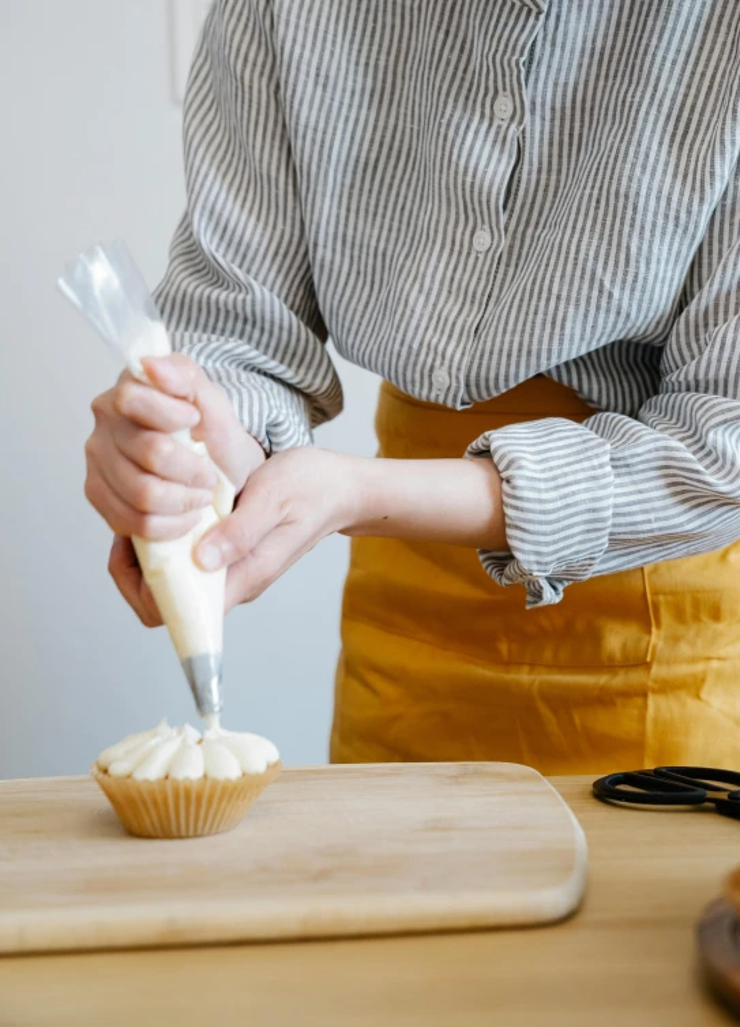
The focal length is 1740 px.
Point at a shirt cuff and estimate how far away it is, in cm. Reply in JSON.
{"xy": [549, 505], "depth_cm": 77.4}
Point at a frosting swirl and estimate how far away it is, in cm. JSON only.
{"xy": [188, 754], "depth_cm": 72.6}
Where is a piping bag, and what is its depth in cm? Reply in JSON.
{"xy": [161, 561], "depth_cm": 70.9}
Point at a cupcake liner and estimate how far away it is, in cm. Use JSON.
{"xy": [183, 802], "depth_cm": 69.5}
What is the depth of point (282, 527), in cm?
74.9
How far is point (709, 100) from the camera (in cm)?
81.3
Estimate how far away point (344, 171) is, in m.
0.910
